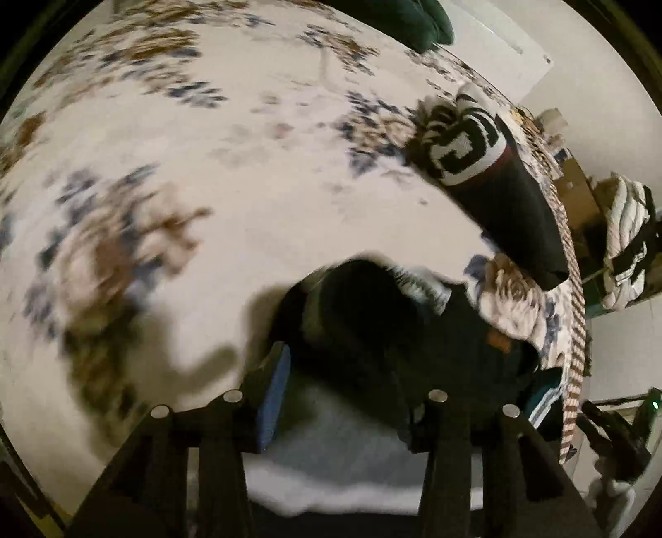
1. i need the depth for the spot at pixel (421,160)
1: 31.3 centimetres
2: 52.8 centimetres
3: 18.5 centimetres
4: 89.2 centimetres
1
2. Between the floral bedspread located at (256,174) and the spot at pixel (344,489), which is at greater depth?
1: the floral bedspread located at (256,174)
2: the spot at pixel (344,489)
1
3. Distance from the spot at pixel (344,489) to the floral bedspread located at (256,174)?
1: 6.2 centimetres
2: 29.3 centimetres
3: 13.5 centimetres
2
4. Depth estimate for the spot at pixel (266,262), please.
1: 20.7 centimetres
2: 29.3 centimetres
1
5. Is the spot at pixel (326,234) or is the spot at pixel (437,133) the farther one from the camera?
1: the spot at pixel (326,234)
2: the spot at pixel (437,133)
2
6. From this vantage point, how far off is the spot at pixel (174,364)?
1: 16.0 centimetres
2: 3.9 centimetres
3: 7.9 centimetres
1
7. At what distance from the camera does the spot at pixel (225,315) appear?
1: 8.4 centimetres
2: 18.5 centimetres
2
